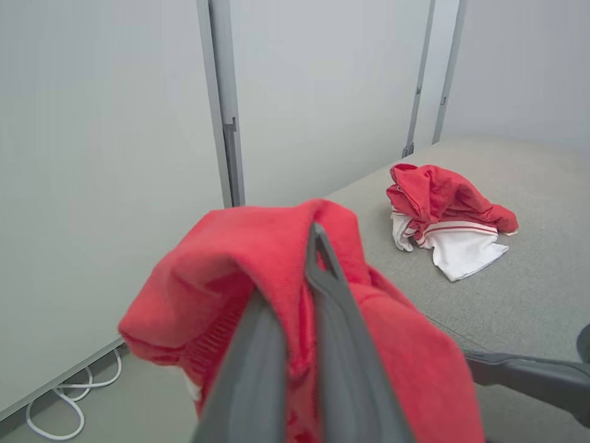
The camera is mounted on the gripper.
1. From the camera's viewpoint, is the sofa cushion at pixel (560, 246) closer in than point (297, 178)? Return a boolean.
True
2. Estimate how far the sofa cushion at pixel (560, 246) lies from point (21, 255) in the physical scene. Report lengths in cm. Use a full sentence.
The direct distance between point (21, 255) and the sofa cushion at pixel (560, 246) works out to 90.1 centimeters.
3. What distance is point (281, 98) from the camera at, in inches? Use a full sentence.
Looking through the camera, point (281, 98) is about 31.8 inches away.
